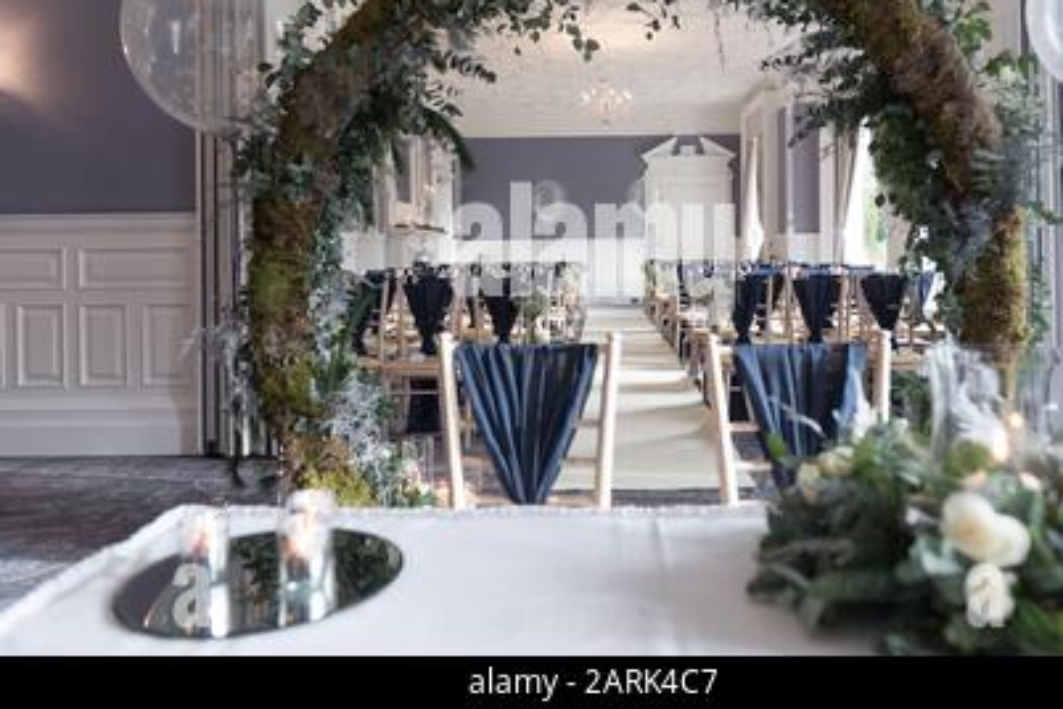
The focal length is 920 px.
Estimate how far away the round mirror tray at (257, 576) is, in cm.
116.6
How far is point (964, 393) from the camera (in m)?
1.18
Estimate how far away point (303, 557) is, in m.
1.20
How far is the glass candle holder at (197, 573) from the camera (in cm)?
117.6
